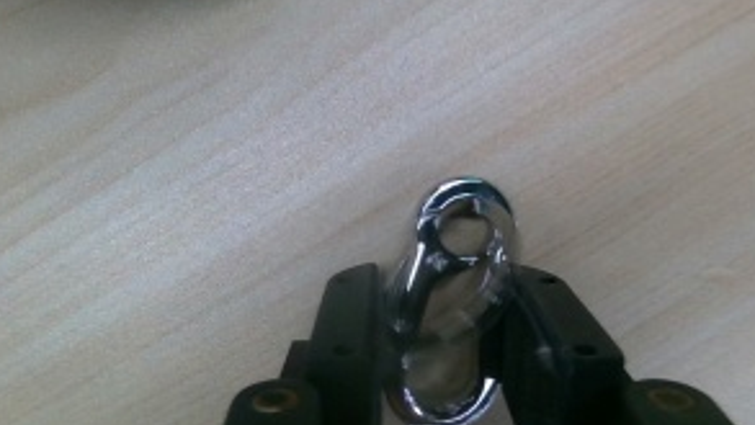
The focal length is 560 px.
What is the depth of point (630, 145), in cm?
11.1
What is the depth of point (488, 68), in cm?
10.9
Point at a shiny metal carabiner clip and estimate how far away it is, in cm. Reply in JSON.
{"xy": [447, 289], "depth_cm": 9.2}
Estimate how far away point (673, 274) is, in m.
0.114
